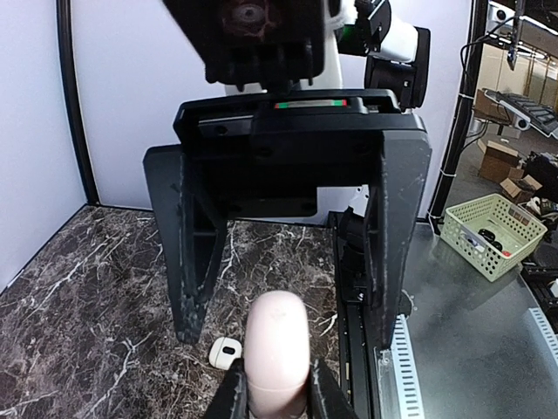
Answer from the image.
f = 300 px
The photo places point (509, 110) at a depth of 46.6 centimeters.
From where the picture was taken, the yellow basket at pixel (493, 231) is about 70.8 centimeters away.
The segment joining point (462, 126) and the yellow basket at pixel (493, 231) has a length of 34.4 centimeters.
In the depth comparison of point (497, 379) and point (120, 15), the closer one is point (497, 379).
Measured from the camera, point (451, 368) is 38.7 centimeters away.
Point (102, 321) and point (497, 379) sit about 70.3 centimeters from each other.
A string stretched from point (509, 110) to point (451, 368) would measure 51.9 centimeters.
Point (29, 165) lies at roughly 56.8 centimeters from the camera.
